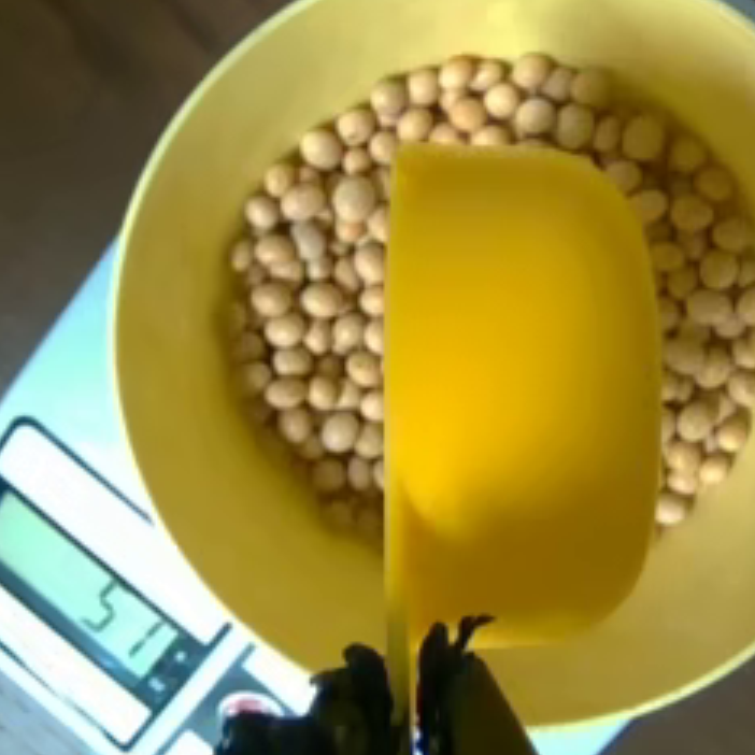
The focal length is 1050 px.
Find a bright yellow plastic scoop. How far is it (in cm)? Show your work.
Position in the image: (524, 382)
Edge pixels: (522, 150), (522, 643)
Apparent span = 643 - 150 = 493 px
Actual span: about 5.7 cm
Distance from the camera = focal length * actual span / apparent span = 1050 * 5.7 / 493 = 12.1 cm
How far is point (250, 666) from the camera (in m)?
0.239
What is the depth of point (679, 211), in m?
0.181
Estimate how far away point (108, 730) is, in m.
0.252
